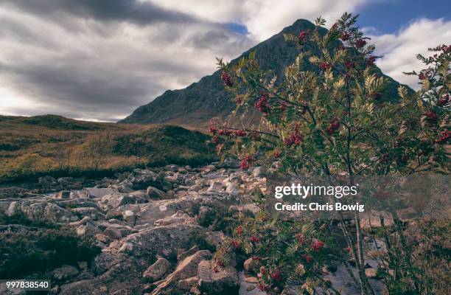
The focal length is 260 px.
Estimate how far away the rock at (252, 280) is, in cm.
671.1
